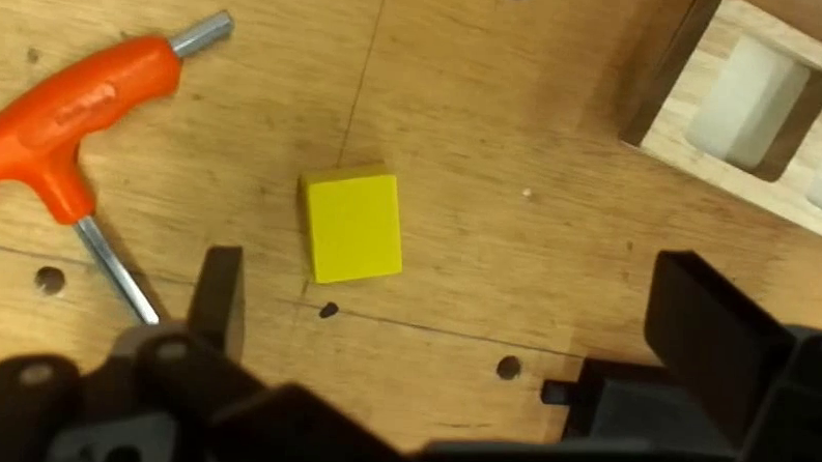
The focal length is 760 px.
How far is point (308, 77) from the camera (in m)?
0.232
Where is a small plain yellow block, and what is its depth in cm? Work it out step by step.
Location: (347, 193)
Endpoints: (346, 169), (361, 278)
Apparent span = √((361 - 346)² + (278 - 169)²) = 110 px
True span ≈ 3.4 cm
Depth = focal length × true span / apparent span = 760 × 3.4 / 110 = 23.5 cm
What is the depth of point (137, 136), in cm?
23.0
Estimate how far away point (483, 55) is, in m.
0.237
